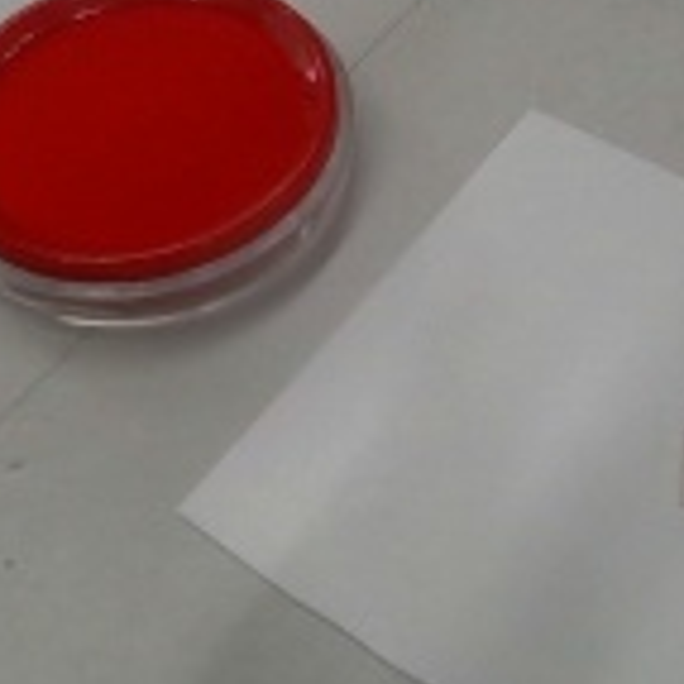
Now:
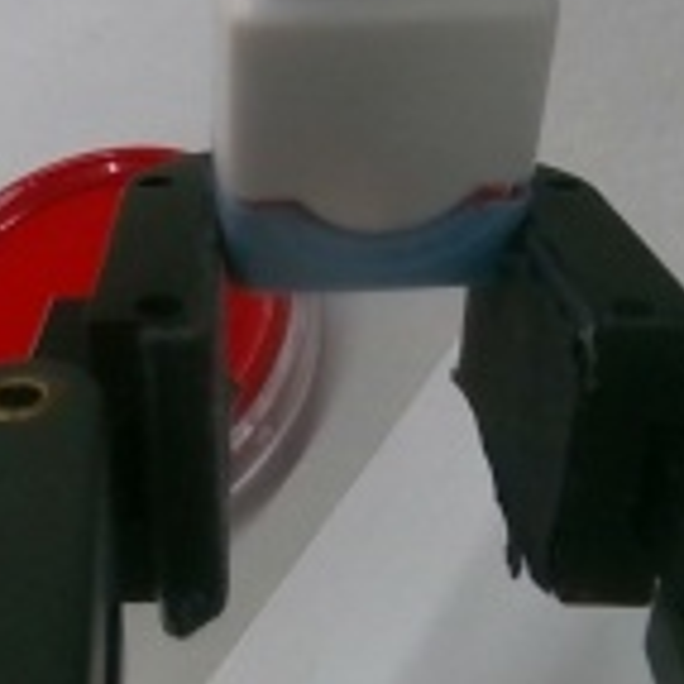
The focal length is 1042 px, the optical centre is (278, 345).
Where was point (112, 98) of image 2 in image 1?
out of view
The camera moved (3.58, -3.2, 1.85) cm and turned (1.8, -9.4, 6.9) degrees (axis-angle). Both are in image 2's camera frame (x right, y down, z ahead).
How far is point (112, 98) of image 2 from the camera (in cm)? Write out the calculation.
Same point in image 1: out of view, so can't triangulate
Depth by eye: about 23.1 cm
